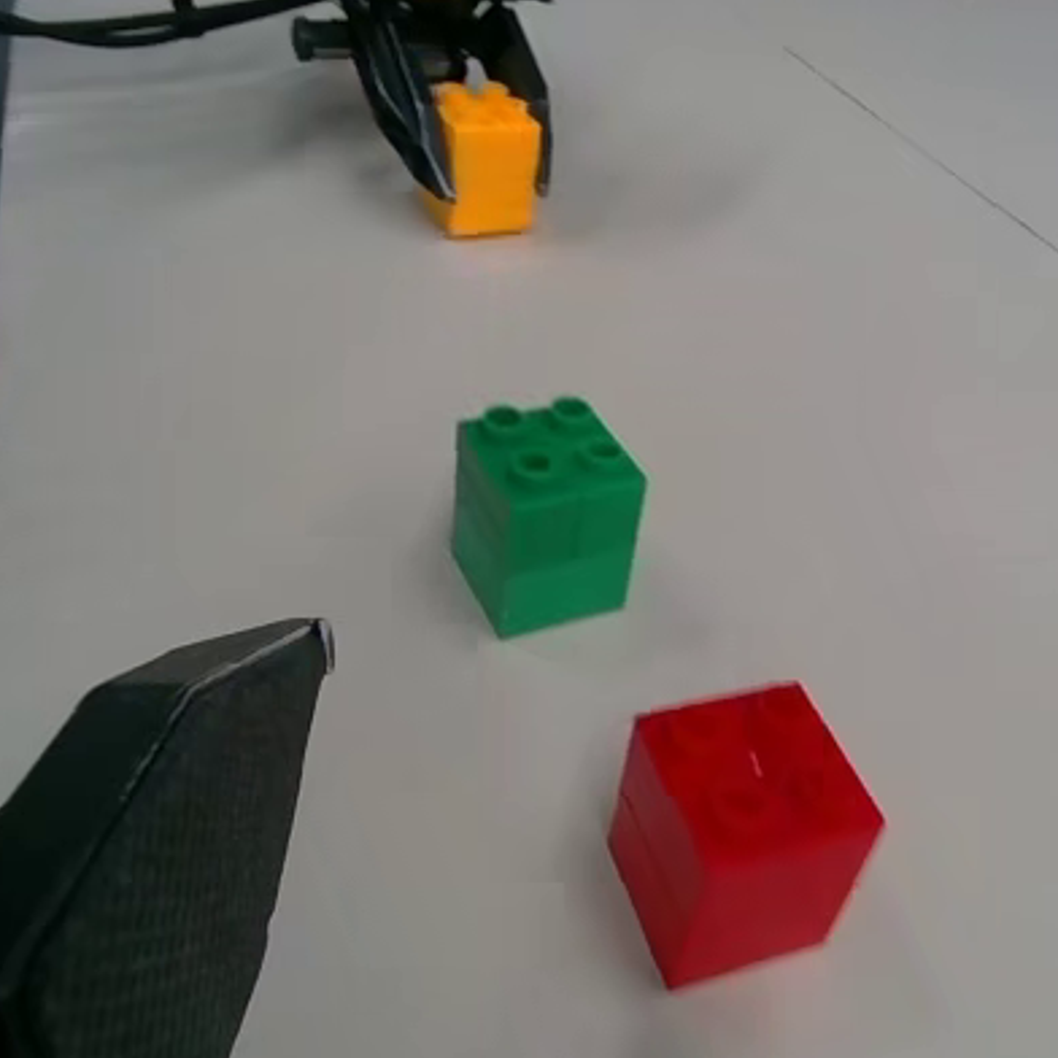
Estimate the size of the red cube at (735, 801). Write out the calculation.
Physical size ≈ 4.6 cm
Edges: (704, 700), (784, 955)
Size in pixels = √((784 − 704)² + (955 − 700)²) = 267 px
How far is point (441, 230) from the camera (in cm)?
37.4
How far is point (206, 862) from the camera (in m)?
0.073
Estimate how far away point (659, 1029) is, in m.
0.176
